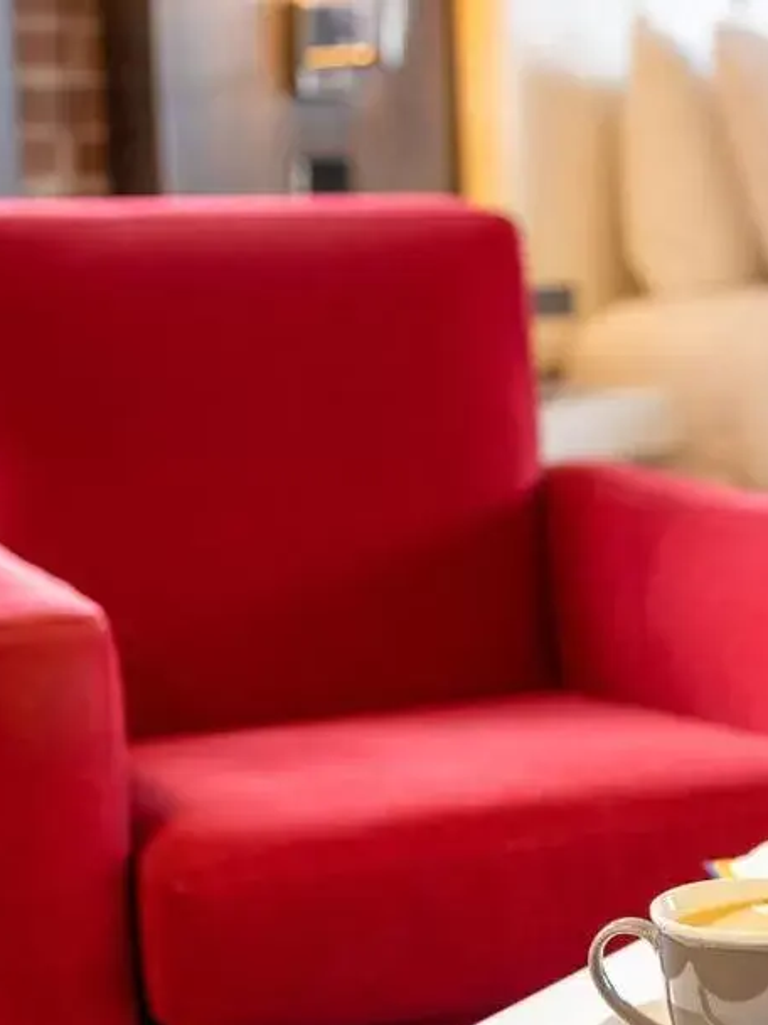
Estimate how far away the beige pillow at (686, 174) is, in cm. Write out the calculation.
Opposite edges: (639, 17), (724, 291)
Real size ≈ 30.8 cm
Size in pixels = √((724 − 639)² + (291 − 17)²) = 287 px
Focal length ≈ 3760 px
Distance = focal length × real size ÷ size in pixels = 3760 × 30.8 ÷ 287 = 403.5 cm
